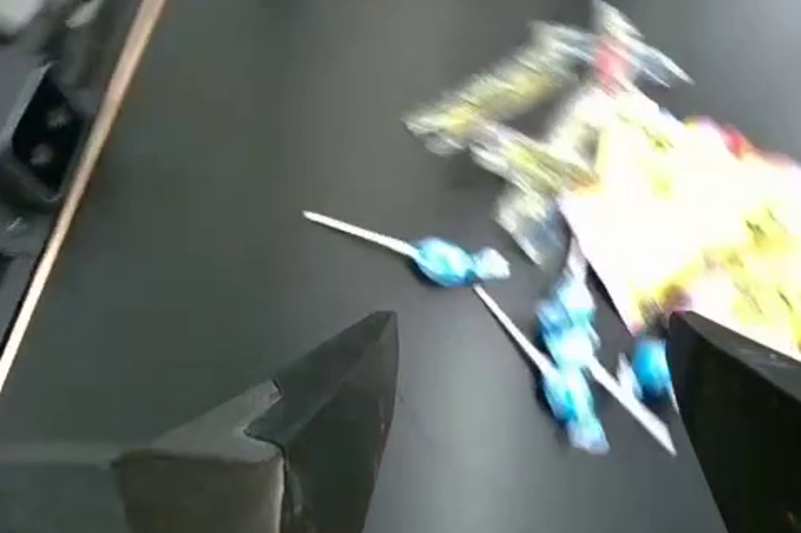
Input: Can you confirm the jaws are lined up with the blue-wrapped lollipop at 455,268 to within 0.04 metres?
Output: no
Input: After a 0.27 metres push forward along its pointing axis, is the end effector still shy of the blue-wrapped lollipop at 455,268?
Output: no
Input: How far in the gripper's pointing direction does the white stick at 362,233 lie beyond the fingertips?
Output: ~0.153 metres
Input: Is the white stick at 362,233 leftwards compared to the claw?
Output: yes
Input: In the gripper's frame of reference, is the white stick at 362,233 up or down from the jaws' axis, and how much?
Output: down 0.033 metres
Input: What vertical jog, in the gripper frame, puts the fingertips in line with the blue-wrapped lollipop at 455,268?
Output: down 0.048 metres
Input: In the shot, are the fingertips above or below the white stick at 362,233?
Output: below
